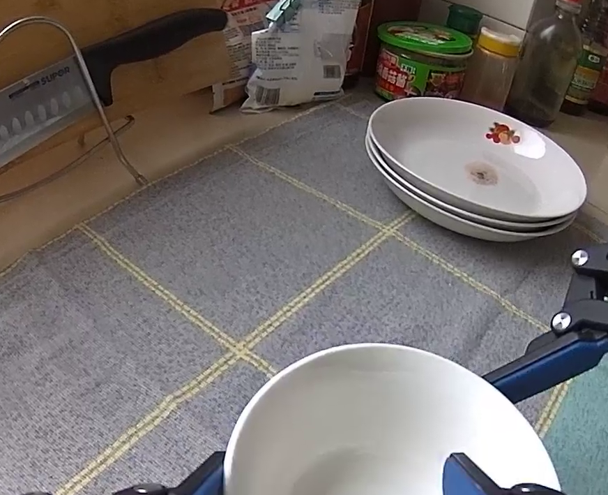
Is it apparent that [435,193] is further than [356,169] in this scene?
No

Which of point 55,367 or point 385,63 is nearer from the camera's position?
point 55,367

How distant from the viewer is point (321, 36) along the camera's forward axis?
0.48 metres

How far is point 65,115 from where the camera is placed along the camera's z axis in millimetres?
323

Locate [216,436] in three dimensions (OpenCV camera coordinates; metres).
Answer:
(-0.042, 0.088, 0.231)

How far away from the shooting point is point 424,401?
173 mm

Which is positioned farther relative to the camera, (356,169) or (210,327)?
(356,169)

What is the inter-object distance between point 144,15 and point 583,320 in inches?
14.22

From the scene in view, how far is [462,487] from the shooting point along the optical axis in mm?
118

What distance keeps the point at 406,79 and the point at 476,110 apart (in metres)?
0.09

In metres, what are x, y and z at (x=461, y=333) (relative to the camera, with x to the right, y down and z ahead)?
(0.094, 0.050, 0.298)

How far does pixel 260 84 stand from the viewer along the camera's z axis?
19.05 inches

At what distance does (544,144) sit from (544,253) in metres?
0.12

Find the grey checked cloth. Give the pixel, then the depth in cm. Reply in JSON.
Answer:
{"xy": [182, 262], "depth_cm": 32.4}

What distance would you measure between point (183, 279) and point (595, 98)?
0.63 m

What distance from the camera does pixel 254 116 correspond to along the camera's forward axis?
1.618 feet

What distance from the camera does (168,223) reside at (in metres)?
0.35

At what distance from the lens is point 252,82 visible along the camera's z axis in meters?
0.49
